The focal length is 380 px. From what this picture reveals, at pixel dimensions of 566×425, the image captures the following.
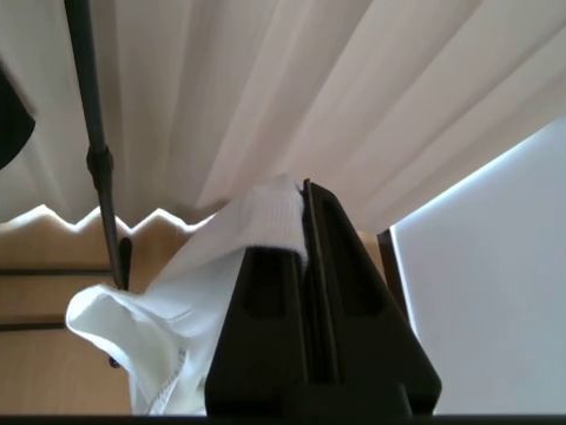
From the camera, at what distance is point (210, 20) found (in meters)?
0.66

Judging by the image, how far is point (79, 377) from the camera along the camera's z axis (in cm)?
109.8

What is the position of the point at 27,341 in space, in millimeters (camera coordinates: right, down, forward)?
(-743, 376, 1089)

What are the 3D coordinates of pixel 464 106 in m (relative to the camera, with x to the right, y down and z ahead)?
(0.418, -0.244, 0.904)

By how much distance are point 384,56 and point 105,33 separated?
497 millimetres

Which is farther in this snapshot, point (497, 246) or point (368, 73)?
point (497, 246)

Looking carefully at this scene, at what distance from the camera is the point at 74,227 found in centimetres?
126.8

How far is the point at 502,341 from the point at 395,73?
0.81 metres

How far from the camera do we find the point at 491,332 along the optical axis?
112.6 centimetres

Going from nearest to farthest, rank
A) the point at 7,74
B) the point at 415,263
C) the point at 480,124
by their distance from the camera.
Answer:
the point at 7,74 < the point at 480,124 < the point at 415,263

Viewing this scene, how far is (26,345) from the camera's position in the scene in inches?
42.73

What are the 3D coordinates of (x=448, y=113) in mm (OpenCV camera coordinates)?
(391, -232, 922)

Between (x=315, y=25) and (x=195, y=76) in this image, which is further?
(x=195, y=76)

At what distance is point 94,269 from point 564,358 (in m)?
1.33

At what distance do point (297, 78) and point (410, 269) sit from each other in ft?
3.11

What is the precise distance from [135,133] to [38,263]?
0.64 metres

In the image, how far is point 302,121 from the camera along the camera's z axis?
0.90 m

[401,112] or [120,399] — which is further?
[120,399]

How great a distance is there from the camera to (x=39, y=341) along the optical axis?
1.10m

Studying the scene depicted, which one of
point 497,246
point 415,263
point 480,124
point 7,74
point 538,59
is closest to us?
point 7,74

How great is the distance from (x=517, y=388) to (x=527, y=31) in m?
0.88

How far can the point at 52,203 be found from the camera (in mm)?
1164

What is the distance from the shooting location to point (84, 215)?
1.25m
